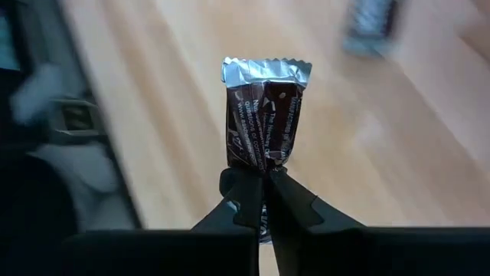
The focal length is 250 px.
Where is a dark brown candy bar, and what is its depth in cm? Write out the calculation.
Location: (266, 83)
Edge pixels: (265, 171), (266, 60)
Apparent size = √((266 - 265)² + (171 - 60)²) = 111 px
True size ≈ 4.1 cm
Distance = focal length × true size / apparent size = 250 × 4.1 / 111 = 9.2 cm
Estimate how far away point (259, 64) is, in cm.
8.8
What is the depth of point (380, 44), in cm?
14.5
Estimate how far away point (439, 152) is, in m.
0.137
